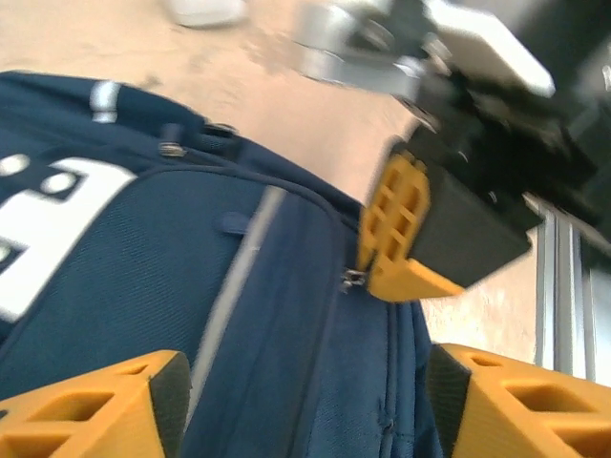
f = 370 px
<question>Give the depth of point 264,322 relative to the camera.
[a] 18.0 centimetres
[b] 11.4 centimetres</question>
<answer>[a]</answer>
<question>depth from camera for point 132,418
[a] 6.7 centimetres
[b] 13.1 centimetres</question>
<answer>[a]</answer>
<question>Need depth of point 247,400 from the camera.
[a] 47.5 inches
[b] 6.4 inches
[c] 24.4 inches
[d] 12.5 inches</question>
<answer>[b]</answer>
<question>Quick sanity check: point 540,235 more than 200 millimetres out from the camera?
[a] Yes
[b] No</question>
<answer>[a]</answer>
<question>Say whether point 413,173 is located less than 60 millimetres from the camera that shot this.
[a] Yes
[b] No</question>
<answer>[b]</answer>
